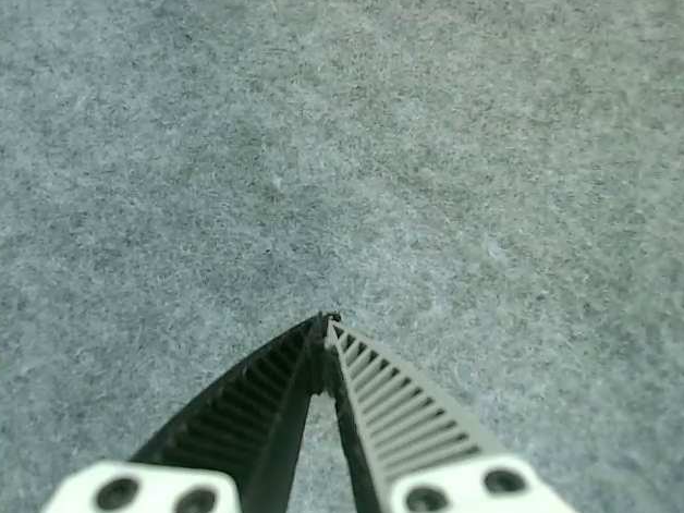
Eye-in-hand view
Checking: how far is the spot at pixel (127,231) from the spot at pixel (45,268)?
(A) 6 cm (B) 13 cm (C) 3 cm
C
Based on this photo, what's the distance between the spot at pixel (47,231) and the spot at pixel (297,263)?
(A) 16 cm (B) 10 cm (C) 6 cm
B
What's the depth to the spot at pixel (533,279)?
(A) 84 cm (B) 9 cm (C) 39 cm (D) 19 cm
D
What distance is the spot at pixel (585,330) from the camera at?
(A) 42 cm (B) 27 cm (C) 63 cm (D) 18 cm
D
